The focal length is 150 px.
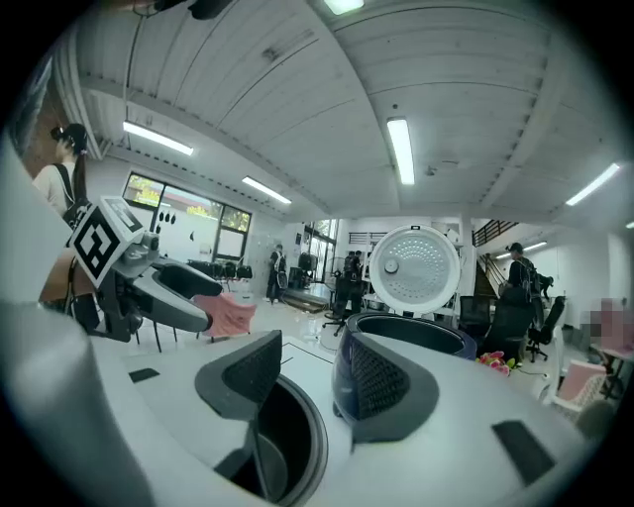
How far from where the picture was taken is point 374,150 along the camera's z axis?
5.850ft

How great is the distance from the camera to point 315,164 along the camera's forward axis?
239.1 cm

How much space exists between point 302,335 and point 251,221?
3.633 metres

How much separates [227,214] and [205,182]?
3.448 feet

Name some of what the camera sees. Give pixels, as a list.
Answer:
- pot [288, 447]

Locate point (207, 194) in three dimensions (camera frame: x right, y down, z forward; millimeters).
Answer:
(-2833, -1654, 3193)

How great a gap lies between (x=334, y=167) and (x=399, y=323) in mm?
2715

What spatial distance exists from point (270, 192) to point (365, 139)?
2.026m

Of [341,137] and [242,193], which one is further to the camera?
[242,193]

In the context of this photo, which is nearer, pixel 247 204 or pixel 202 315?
pixel 202 315

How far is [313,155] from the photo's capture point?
2.167m

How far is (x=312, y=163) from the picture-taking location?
7.792 ft

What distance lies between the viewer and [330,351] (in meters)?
1.883

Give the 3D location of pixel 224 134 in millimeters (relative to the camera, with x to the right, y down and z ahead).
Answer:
(-1409, -1892, 1665)

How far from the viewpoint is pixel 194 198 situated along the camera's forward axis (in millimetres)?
2992

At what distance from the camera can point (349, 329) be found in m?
0.229

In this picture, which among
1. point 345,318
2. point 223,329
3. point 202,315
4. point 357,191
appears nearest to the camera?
point 202,315

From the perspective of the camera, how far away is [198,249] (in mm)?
3266
